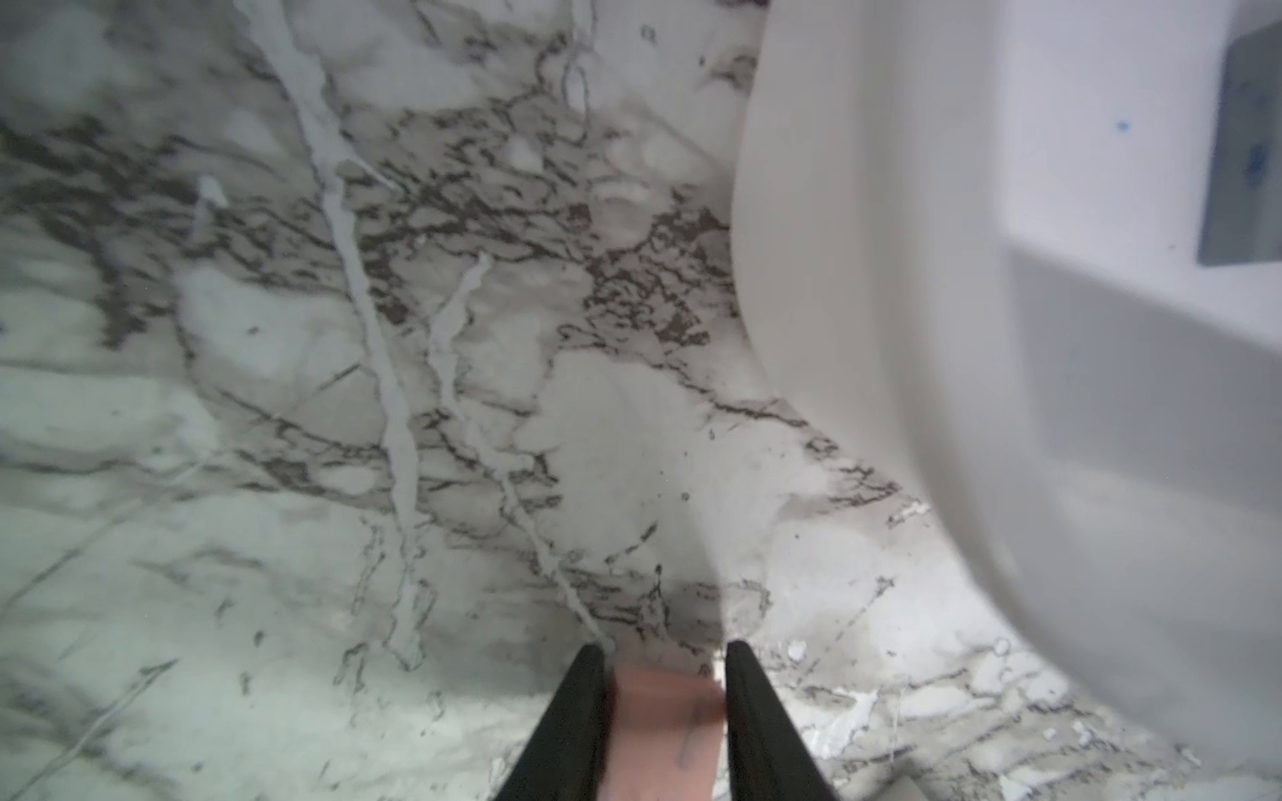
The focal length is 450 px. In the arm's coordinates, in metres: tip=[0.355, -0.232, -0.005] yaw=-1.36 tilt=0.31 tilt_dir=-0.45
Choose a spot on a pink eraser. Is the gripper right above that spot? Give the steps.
Pink eraser: at (652, 771)
Going straight down, the gripper lands at: (656, 661)
Offset right in the image ~ -0.005 m
Offset up in the image ~ -0.002 m
Image right, in the arm's axes = (cos(yaw), sin(yaw)) = (cos(-1.36), sin(-1.36)) = (0.209, -0.978)
Image up, in the arm's axes = (-sin(yaw), cos(yaw)) = (0.978, 0.209)
Move = offset right * image right + offset up * image up = -0.005 * (0.209, -0.978) + (-0.002) * (0.978, 0.209) = (-0.003, 0.004) m
Target = tip + move = (0.355, -0.232) + (-0.003, 0.004) = (0.352, -0.228) m
Length of the move = sqrt((-0.003)**2 + 0.004**2) = 0.005 m
Lined up (within 0.02 m)? 0.005 < 0.02, so yes
